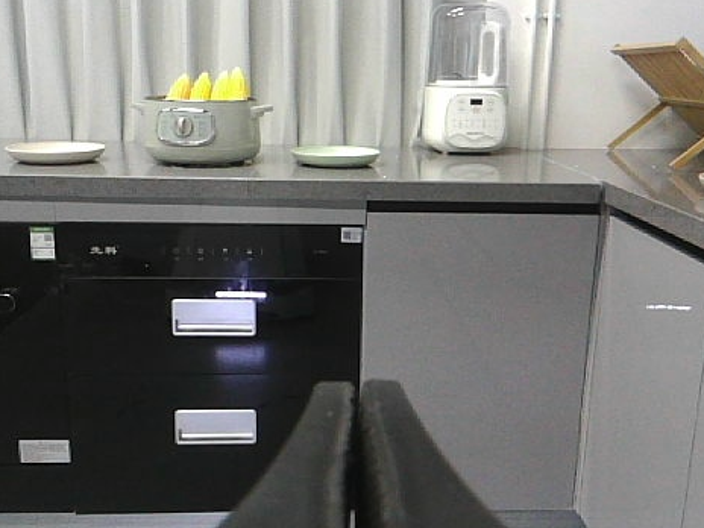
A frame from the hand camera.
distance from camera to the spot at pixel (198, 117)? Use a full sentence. The spot at pixel (198, 117) is at a depth of 1.51 m.
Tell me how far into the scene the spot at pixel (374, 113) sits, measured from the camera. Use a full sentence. Measured from the camera, the spot at pixel (374, 113) is 2.04 m away.
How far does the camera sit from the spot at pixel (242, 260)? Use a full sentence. The estimated depth of the spot at pixel (242, 260) from the camera is 1.48 m.
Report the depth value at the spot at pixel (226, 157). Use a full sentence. Looking through the camera, the spot at pixel (226, 157) is about 1.56 m away.
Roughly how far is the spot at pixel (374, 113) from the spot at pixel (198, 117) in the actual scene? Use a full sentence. distance from the spot at pixel (374, 113) to the spot at pixel (198, 117) is roughly 0.66 m
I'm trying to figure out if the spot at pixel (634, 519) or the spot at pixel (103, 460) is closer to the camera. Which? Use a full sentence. Measured from the camera, the closer of the spot at pixel (634, 519) and the spot at pixel (103, 460) is the spot at pixel (634, 519).
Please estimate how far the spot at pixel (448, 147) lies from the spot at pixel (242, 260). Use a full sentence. The distance from the spot at pixel (448, 147) to the spot at pixel (242, 260) is 0.66 m.
